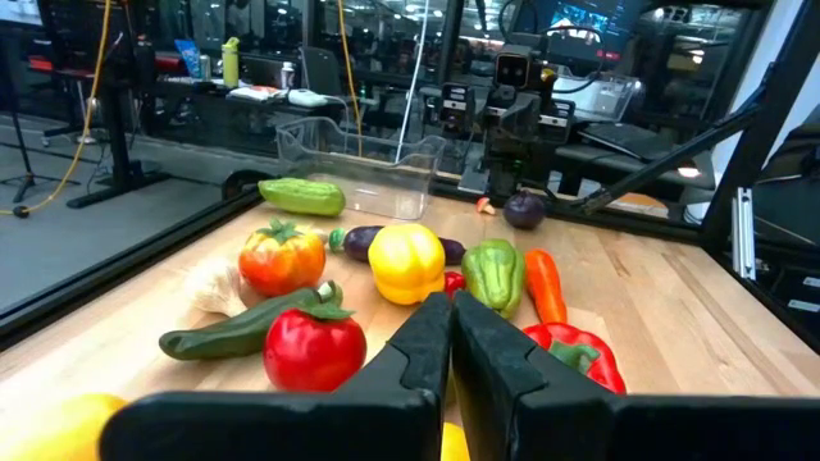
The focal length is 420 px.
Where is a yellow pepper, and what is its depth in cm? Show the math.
Pixel: (405, 254)
Edge pixels: (406, 224), (406, 304)
Apparent size = 304 − 224 = 80 px
Real size ≈ 8.3 cm
Distance = focal length × real size / apparent size = 420 × 8.3 / 80 = 43.6 cm
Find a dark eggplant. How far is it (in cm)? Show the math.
Pixel: (525, 210)
Edge pixels: (506, 201), (542, 219)
Apparent size = √((542 − 506)² + (219 − 201)²) = 40 px
Real size ≈ 6.3 cm
Distance = focal length × real size / apparent size = 420 × 6.3 / 40 = 66.2 cm
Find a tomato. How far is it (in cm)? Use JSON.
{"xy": [314, 346], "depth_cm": 27.9}
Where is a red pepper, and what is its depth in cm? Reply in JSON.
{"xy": [573, 345], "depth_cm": 27.8}
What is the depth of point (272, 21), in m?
3.351
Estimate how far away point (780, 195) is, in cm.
99.0
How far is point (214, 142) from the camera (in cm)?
357.7
